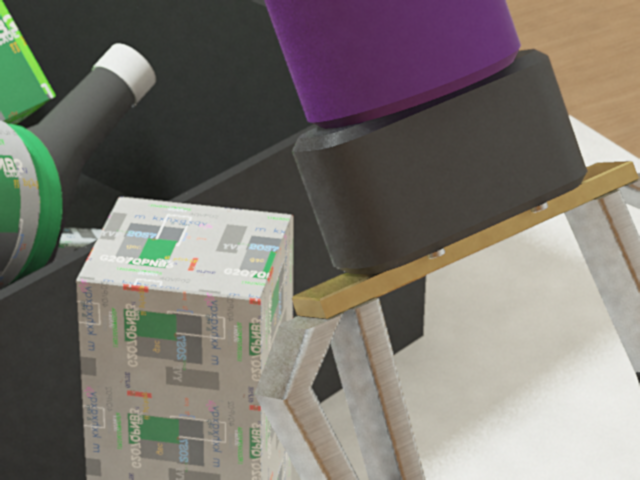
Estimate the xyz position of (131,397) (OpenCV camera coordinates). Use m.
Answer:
(-0.079, 0.066, 0.928)

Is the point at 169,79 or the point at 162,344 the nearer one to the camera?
the point at 162,344

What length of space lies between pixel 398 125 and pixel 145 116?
763 mm

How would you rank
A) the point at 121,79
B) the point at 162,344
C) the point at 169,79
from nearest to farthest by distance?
1. the point at 162,344
2. the point at 121,79
3. the point at 169,79

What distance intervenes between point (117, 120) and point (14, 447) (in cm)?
23.4

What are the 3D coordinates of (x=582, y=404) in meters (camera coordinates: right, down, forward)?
(0.142, 0.089, 1.204)

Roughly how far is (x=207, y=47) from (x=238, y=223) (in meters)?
0.353

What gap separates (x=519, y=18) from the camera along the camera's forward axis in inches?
137.57

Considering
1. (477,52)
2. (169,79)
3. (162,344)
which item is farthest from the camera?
(169,79)

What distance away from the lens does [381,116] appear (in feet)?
1.925

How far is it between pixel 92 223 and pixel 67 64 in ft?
0.333

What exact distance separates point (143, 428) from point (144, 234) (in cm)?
8.2

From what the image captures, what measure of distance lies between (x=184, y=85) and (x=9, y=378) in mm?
349

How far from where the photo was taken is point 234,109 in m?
1.283

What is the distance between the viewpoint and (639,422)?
119.0 centimetres

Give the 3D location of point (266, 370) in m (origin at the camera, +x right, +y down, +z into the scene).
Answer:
(-0.014, 0.035, 0.602)

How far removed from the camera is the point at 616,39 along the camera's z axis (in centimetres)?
343.5

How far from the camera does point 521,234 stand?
4.447 feet

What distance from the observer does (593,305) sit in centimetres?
128.8

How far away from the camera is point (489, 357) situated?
1241 millimetres

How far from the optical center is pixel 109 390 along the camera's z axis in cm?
92.8

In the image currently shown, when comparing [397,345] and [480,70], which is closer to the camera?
[480,70]

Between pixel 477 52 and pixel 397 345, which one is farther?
pixel 397 345
